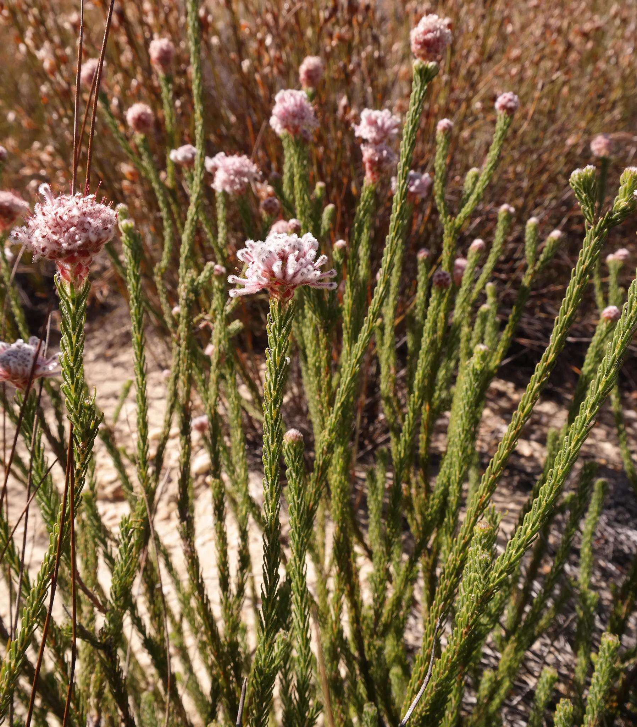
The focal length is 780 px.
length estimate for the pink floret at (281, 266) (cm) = 2.8
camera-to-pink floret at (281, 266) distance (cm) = 21.6
